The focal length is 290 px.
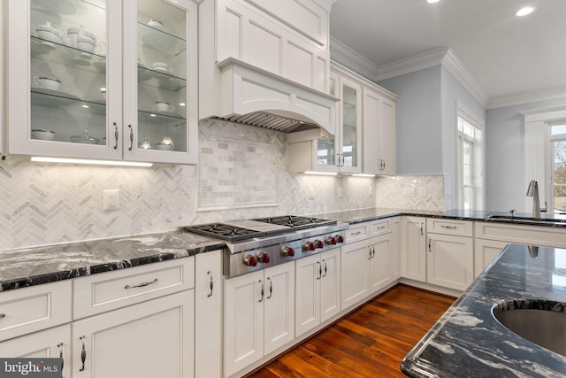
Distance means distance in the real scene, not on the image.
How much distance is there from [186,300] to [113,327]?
0.35m

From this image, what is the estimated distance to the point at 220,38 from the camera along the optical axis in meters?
1.91

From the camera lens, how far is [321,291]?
240 centimetres

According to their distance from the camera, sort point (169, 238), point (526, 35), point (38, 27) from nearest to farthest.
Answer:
point (38, 27) → point (169, 238) → point (526, 35)

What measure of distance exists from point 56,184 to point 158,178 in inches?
22.3

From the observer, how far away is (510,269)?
3.82 feet

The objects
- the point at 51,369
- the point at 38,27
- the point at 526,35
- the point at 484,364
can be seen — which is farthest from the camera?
the point at 526,35

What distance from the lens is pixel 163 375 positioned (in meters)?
1.48

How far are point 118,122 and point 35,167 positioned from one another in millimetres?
504

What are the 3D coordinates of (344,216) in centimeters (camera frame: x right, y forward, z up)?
(66, 314, -29)

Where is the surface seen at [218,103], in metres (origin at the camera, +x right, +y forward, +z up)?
(-0.43, 1.95, 0.57)

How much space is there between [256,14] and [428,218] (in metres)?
2.79

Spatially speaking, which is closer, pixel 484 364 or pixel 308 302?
pixel 484 364

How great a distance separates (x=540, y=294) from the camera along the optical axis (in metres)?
0.90

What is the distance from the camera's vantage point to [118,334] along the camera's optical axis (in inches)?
52.6

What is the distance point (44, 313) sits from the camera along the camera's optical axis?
114 centimetres

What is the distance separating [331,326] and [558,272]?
6.03 ft

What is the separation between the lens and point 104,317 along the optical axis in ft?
4.23

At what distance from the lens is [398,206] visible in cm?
409

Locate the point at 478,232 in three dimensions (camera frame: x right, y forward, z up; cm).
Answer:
(208, 312, -46)

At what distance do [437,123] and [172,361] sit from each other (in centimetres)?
378

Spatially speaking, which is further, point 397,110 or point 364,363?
point 397,110

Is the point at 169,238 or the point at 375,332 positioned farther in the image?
the point at 375,332
